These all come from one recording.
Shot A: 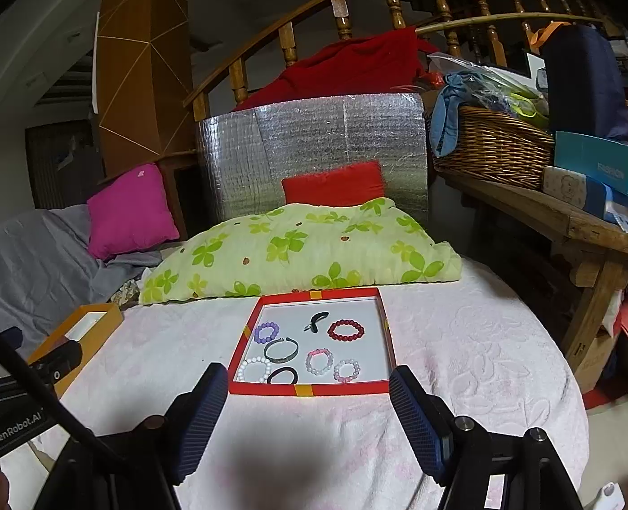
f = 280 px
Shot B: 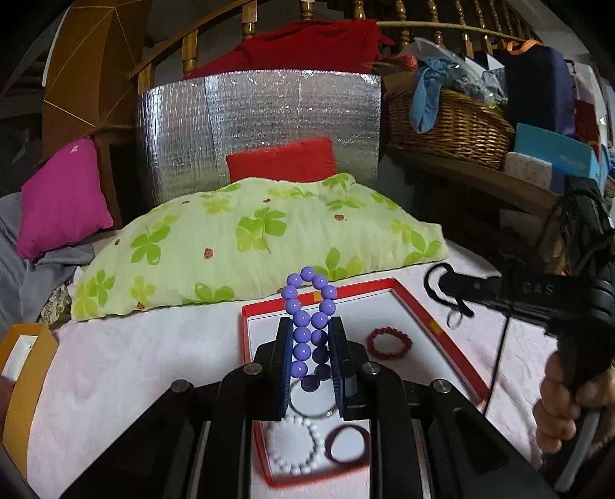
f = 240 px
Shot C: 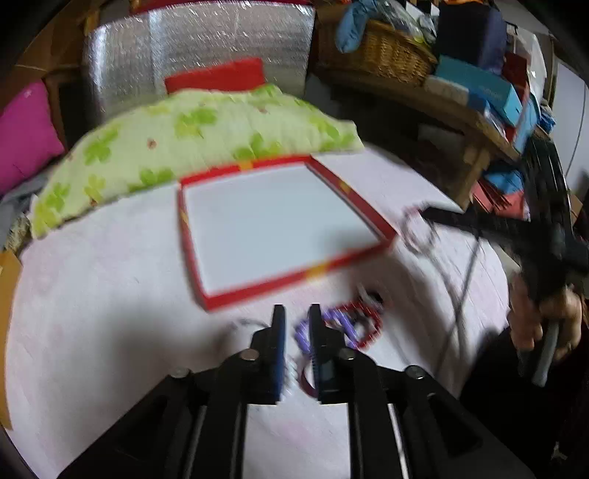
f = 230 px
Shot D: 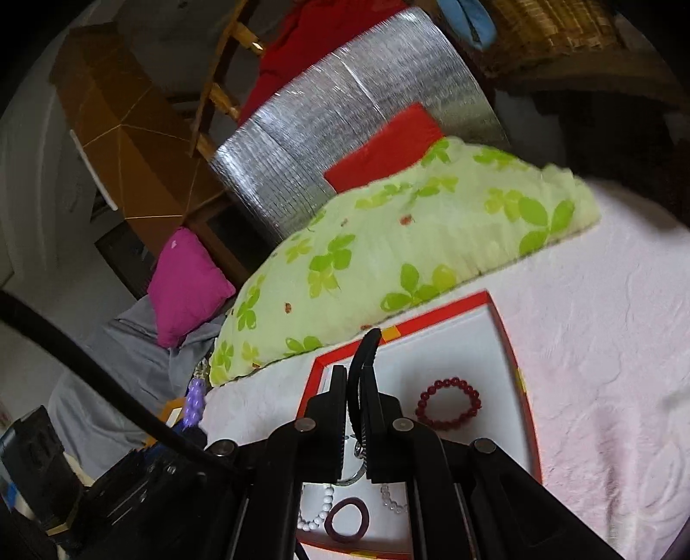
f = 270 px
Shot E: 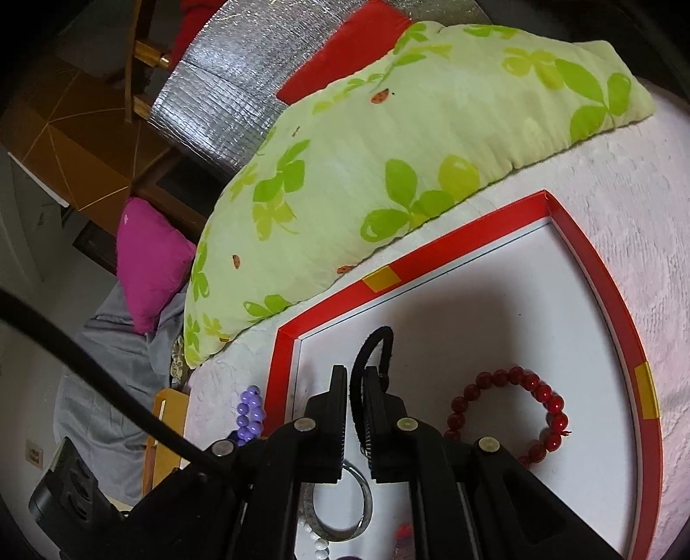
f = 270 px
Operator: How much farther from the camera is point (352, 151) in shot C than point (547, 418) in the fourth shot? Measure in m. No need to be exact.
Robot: 0.40 m.
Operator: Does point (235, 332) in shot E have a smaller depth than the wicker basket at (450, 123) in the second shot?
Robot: Yes.
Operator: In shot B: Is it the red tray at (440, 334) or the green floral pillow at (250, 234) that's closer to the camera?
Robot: The red tray.
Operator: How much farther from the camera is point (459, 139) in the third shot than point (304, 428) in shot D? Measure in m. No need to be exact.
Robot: 0.51 m.
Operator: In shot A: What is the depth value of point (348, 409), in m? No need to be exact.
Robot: Approximately 0.34 m.
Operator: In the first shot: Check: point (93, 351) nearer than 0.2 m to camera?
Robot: No.
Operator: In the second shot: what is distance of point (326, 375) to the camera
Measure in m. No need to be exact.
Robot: Approximately 0.11 m.
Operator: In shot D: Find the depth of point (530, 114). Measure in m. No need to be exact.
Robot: Approximately 0.53 m.
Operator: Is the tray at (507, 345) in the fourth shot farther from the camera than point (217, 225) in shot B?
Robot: No.
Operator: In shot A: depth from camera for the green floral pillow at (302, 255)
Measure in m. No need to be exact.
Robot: Approximately 0.68 m.
